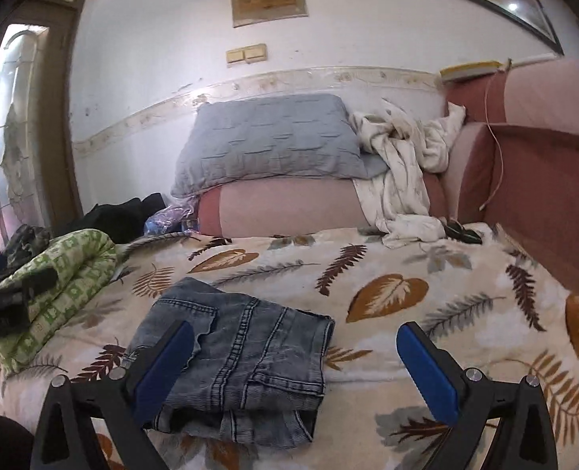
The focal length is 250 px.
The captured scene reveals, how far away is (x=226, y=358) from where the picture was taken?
8.76 inches

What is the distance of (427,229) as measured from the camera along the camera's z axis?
1.781ft

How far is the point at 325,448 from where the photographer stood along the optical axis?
0.153 m

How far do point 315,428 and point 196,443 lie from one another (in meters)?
0.119

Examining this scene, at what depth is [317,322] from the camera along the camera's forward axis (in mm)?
296

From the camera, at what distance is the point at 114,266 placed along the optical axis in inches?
21.70

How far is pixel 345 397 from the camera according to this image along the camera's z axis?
0.683ft

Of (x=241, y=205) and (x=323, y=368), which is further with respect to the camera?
(x=241, y=205)

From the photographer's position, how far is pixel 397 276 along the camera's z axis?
42.5cm

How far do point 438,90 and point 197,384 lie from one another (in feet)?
3.970

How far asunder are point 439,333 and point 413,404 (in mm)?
126

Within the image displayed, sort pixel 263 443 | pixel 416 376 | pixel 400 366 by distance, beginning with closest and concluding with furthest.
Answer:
pixel 416 376 < pixel 263 443 < pixel 400 366

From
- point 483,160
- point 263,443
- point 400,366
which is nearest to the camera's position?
point 263,443

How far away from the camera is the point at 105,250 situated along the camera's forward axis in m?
0.529

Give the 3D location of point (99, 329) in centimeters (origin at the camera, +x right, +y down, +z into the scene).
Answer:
(-35.5, 16.9, 32.5)

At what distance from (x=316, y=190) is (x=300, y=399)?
58.5cm

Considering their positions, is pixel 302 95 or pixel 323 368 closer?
pixel 323 368

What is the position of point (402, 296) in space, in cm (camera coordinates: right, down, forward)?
(18.9, 10.2, 36.7)

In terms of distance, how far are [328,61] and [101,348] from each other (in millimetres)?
1120

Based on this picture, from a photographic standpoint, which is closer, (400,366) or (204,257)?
(400,366)

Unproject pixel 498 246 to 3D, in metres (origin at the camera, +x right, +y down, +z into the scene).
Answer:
(0.513, 0.020, 0.434)

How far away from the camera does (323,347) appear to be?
273 mm

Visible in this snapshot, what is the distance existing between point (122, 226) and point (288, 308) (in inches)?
28.50
